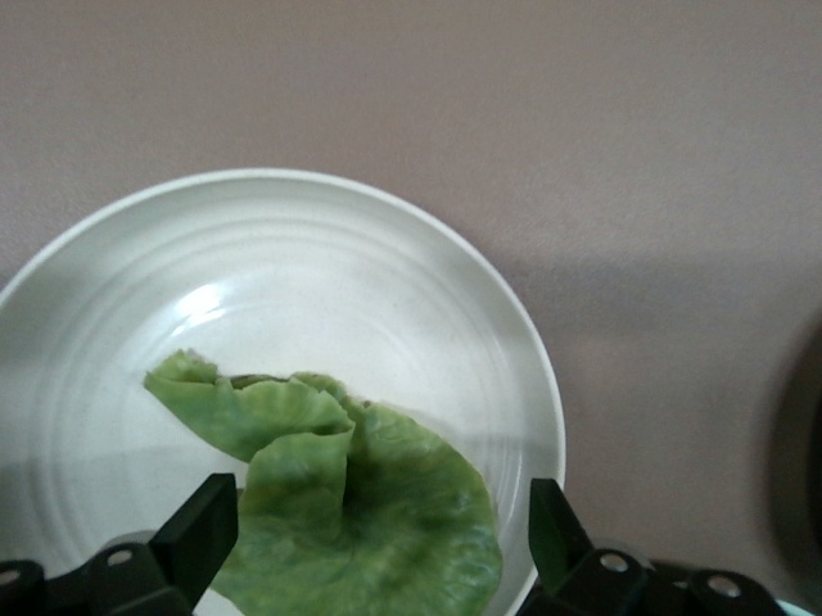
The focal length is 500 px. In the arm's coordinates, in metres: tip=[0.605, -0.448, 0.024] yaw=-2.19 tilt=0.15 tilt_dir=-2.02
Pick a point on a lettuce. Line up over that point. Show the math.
Lettuce: at (352, 501)
Where the gripper would land: (380, 483)
Error right in the image: about -0.011 m
Error up in the image: about -0.008 m
Image right, in the arm's axes = (cos(yaw), sin(yaw)) = (cos(-2.19), sin(-2.19)) = (-0.580, -0.814)
Image up, in the arm's axes = (-sin(yaw), cos(yaw)) = (0.814, -0.580)
Move = error right * image right + error up * image up = -0.011 * (-0.580, -0.814) + (-0.008) * (0.814, -0.580) = (0.000, 0.014) m
Goal = tip + move = (0.605, -0.448) + (0.000, 0.014) = (0.605, -0.434) m
Distance to move = sqrt(0.000^2 + 0.014^2) = 0.014 m
Lined up already (within 0.02 m)? 0.014 < 0.02, so yes
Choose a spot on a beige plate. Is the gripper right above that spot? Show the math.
Beige plate: at (387, 284)
Where the gripper would land: (380, 483)
Error right in the image: about 0.004 m
Error up in the image: about 0.072 m
Image right, in the arm's axes = (cos(yaw), sin(yaw)) = (cos(-2.19), sin(-2.19)) = (-0.580, -0.814)
Image up, in the arm's axes = (-sin(yaw), cos(yaw)) = (0.814, -0.580)
Move = error right * image right + error up * image up = 0.004 * (-0.580, -0.814) + 0.072 * (0.814, -0.580) = (0.056, -0.045) m
Goal = tip + move = (0.605, -0.448) + (0.056, -0.045) = (0.661, -0.493) m
Distance to move = sqrt(0.056^2 + (-0.045)^2) = 0.072 m
Lined up (within 0.02 m)? 0.072 >= 0.02, so no
